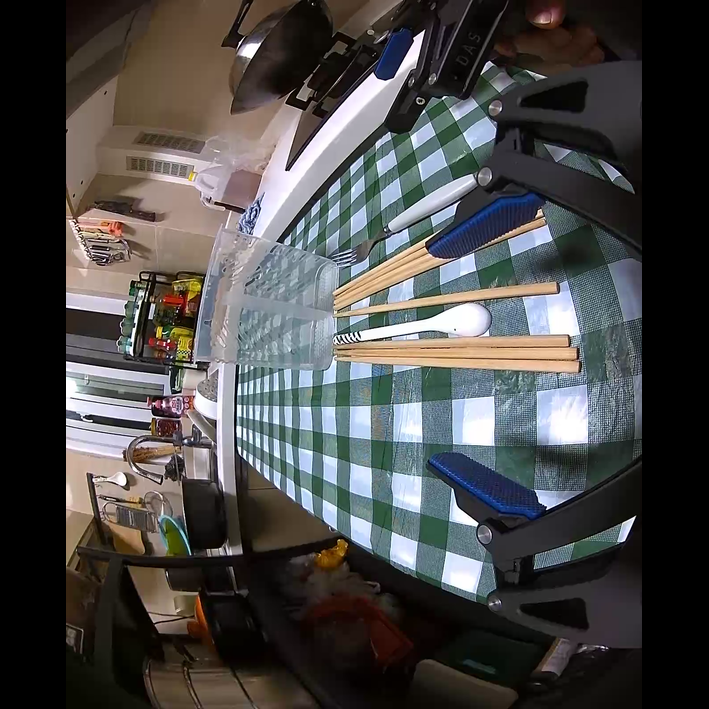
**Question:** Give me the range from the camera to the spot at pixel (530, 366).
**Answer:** approx. 5.1 in

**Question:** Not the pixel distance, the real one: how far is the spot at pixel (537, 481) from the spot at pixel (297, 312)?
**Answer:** approx. 10.7 in

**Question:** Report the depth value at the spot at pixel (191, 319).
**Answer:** approx. 41.2 in

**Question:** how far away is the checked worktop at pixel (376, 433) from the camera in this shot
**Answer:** approx. 9.2 in

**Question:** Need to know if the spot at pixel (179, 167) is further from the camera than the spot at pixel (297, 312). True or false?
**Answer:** true

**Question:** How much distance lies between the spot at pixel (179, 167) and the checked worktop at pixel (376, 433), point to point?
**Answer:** approx. 42.1 in

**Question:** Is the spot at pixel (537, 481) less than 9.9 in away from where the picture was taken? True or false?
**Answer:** true

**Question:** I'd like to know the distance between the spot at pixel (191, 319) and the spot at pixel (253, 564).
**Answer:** approx. 39.1 in

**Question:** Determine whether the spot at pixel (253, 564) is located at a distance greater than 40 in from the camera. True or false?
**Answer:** false

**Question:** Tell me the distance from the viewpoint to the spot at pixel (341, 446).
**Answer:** approx. 10.8 in

